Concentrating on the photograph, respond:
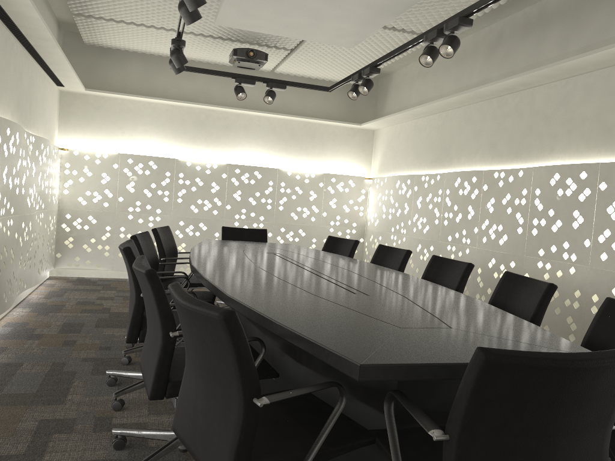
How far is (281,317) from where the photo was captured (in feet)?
5.36

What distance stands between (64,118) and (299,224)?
287 cm

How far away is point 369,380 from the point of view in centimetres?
122

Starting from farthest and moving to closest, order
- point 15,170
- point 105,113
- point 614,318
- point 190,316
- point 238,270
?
point 105,113 > point 15,170 > point 238,270 > point 614,318 > point 190,316

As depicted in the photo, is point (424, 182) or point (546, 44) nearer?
point (546, 44)

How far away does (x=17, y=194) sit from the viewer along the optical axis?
3.93 m

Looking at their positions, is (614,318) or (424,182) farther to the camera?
(424,182)

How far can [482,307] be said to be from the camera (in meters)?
2.11

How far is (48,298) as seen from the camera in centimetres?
473

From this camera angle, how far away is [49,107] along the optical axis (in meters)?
5.23

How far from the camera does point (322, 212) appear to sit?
6560 mm

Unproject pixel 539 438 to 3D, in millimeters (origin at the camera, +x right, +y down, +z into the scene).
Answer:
(489, 439, 1123)

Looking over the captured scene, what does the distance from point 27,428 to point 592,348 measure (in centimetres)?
223

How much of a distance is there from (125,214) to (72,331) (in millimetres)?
2415

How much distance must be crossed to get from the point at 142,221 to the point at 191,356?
4.93 m

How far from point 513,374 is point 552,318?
2.85 m

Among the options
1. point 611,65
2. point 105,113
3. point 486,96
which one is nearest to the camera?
point 611,65

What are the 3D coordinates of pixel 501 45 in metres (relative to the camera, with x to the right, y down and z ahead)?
(1.61, -1.54, 4.43)

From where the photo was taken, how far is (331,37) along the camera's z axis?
3620 mm

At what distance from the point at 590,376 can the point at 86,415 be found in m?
2.08

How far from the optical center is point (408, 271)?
5583mm

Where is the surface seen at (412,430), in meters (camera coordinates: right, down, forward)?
(0.30, 0.57, 1.52)

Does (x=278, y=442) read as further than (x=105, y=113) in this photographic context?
No
